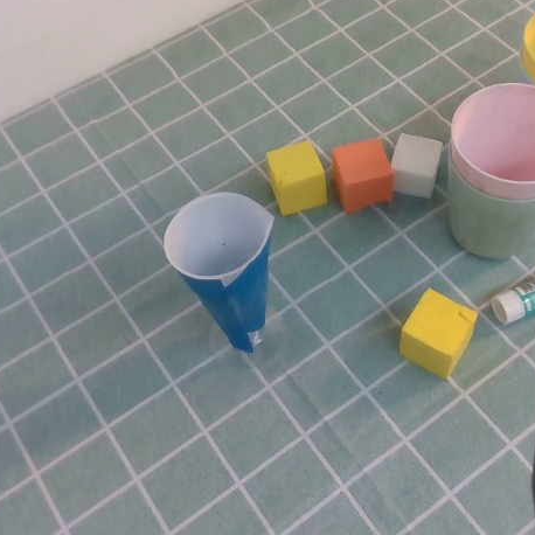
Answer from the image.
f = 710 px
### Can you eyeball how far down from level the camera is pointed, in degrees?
58 deg.

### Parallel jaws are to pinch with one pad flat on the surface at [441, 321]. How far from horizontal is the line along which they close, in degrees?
90 deg.

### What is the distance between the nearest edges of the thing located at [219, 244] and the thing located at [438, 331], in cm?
7.8 centimeters.

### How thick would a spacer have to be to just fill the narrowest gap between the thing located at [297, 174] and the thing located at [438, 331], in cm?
11.5 centimeters.

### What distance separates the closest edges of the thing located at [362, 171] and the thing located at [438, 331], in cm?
9.4 centimeters.

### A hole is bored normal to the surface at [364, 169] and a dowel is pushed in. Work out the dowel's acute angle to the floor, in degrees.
89 deg.

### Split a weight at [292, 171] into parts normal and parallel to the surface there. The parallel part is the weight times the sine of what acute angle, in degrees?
1 deg.

